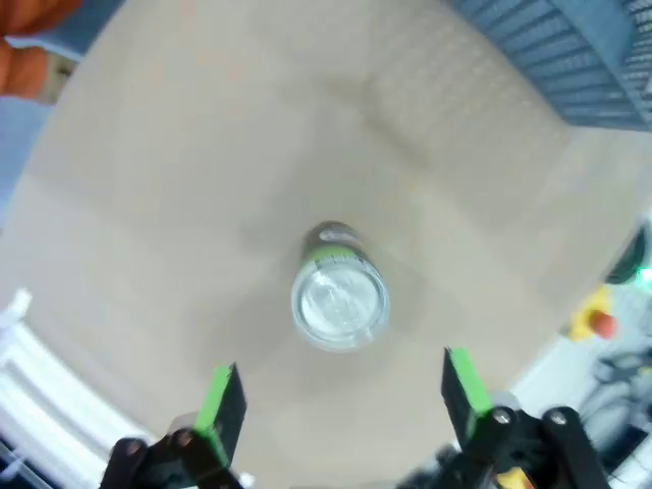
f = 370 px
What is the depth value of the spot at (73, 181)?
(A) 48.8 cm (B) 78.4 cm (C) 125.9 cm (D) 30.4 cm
D
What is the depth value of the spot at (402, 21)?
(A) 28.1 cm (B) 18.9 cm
A
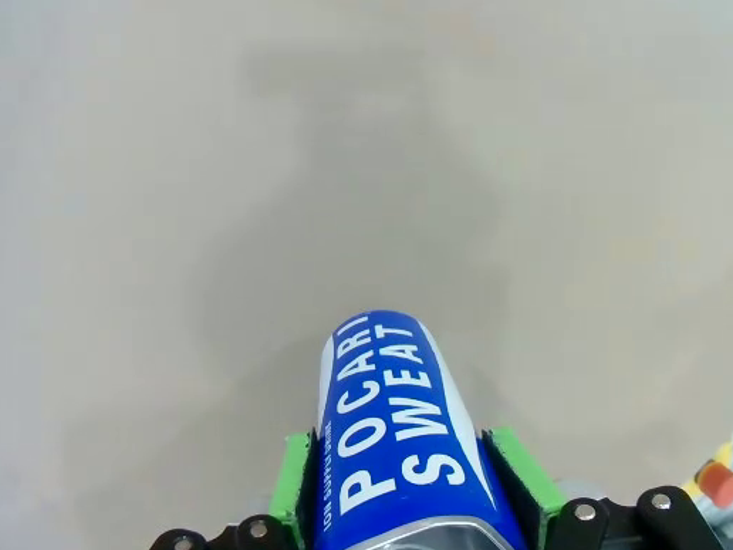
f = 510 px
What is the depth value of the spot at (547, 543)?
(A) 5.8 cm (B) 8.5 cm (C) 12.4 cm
B
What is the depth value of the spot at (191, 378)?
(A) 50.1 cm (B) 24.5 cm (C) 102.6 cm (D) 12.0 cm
B
